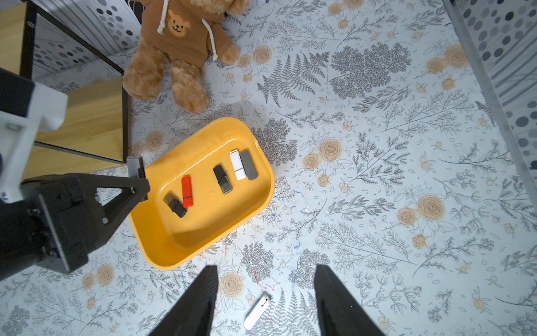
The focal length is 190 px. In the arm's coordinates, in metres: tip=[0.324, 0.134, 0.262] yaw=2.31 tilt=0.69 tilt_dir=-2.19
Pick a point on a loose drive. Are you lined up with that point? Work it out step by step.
Loose drive: pixel (257, 311)
Going straight down, the gripper lands at: (290, 229)
Error right in the image ~ -0.057 m
Error up in the image ~ -0.124 m
Image right, in the arm's axes = (cos(yaw), sin(yaw)) = (cos(2.31), sin(2.31)) = (-0.674, 0.739)
Image up, in the arm's axes = (-sin(yaw), cos(yaw)) = (-0.739, -0.674)
Move = error right * image right + error up * image up = -0.057 * (-0.674, 0.739) + (-0.124) * (-0.739, -0.674) = (0.130, 0.041) m
Target = tip + move = (0.324, 0.134) + (0.130, 0.041) = (0.454, 0.175) m
Length of the move = sqrt(0.130**2 + 0.041**2) = 0.136 m
Lined up (within 0.02 m)? 0.136 >= 0.02, so no
